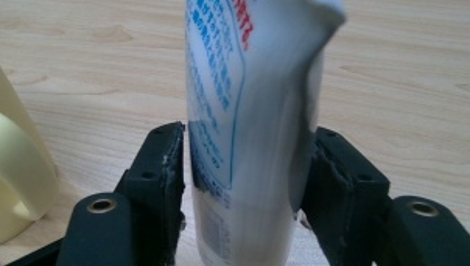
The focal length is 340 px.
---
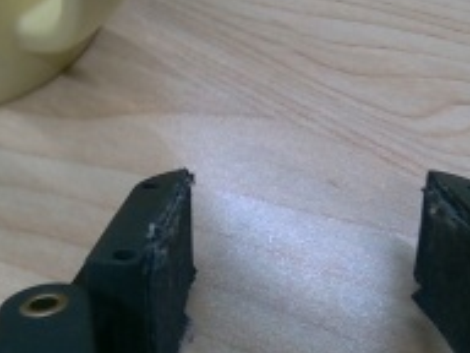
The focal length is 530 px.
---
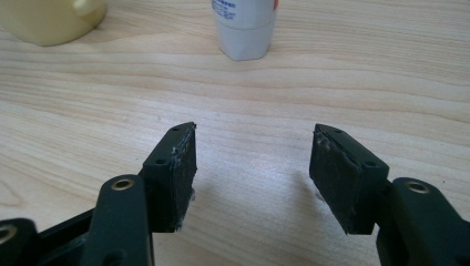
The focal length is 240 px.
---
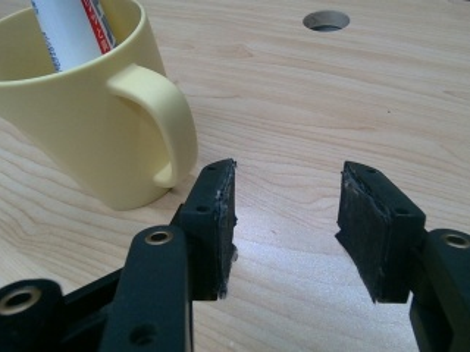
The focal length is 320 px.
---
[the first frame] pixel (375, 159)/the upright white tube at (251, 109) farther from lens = pixel (375, 159)
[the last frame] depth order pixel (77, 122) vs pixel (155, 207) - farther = pixel (155, 207)
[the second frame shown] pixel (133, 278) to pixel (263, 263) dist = 4.6 centimeters
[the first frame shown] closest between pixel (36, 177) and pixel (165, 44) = pixel (36, 177)
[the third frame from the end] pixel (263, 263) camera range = 11.0 centimeters
